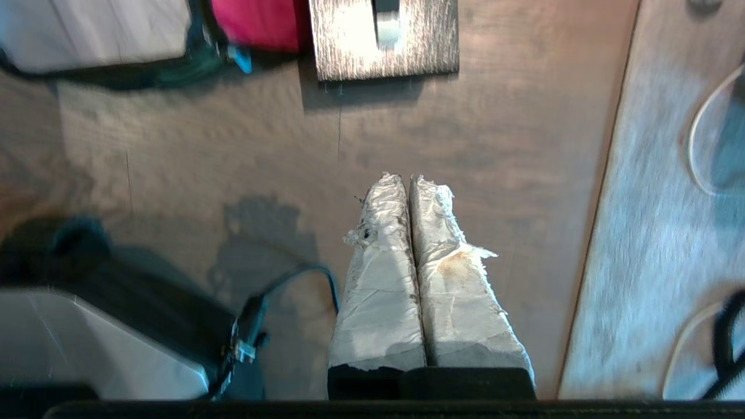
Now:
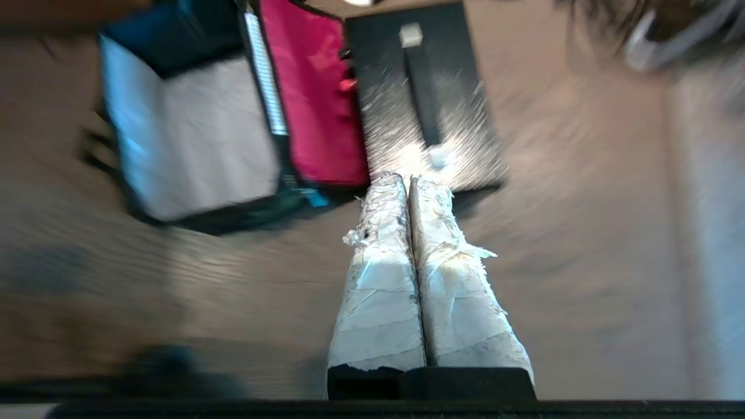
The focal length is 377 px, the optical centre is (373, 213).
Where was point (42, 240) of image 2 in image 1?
out of view
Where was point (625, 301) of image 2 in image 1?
[542, 198]
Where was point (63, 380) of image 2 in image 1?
out of view
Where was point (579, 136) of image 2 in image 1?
[543, 24]
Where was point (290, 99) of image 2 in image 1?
out of view
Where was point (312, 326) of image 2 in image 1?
[239, 203]
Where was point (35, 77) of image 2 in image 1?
out of view
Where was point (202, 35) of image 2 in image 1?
out of view
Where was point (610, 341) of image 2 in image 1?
[521, 231]
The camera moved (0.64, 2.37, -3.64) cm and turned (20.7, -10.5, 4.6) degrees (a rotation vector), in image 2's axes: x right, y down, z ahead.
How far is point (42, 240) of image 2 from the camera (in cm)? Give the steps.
In image 1: out of view, so can't triangulate
Depth by eye ≈ 63.6 cm
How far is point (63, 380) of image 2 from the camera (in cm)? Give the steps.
In image 1: out of view, so can't triangulate
Depth by eye ≈ 61.8 cm
